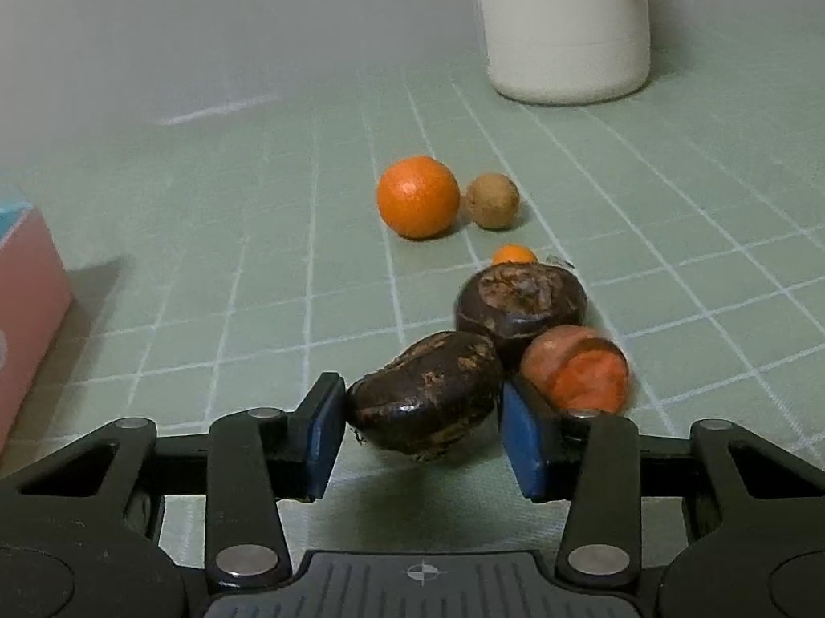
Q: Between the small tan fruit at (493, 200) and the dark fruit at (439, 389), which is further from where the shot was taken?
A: The small tan fruit, it's more distant.
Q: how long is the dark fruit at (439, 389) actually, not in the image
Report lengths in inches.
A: close to 1.5 in
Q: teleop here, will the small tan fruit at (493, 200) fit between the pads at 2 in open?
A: yes
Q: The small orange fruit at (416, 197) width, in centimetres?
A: About 3.9 cm, judging by the image.
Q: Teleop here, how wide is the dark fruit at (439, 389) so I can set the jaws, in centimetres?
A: I'd estimate 2.6 cm.
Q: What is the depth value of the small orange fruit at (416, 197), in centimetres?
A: Roughly 27.4 cm.
